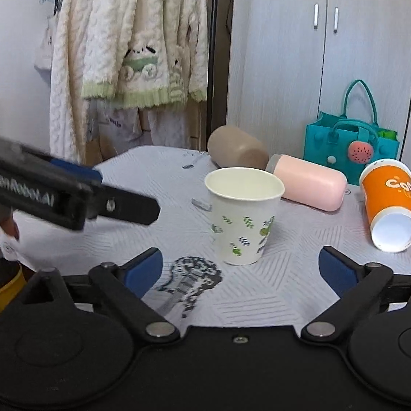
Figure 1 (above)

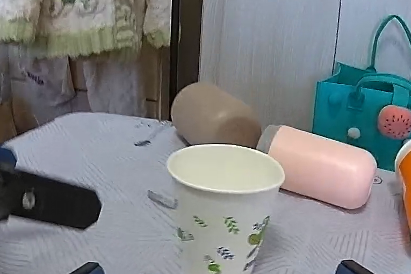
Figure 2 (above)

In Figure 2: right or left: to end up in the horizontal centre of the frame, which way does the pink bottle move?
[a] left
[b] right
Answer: a
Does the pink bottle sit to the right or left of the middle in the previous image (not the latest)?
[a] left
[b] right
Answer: b
